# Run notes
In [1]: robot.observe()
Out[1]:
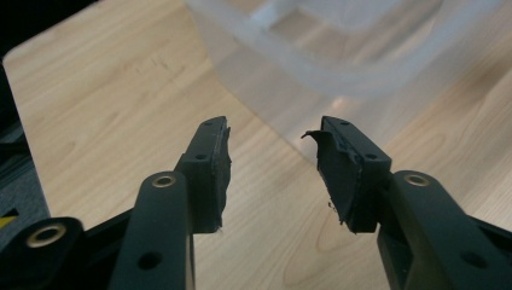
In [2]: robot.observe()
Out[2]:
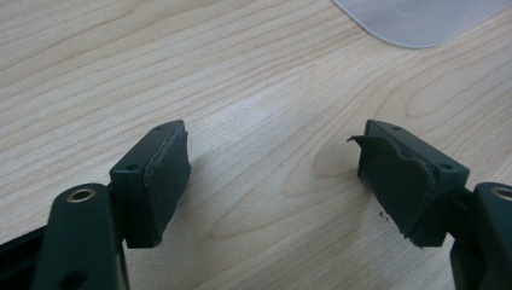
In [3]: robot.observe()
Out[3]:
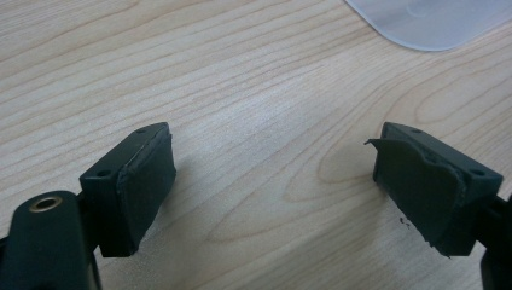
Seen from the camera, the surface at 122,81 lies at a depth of 12 cm.
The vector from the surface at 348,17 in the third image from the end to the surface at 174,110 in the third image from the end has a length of 21 cm.
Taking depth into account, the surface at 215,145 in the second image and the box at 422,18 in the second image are 13 cm apart.
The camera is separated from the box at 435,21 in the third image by 14 cm.
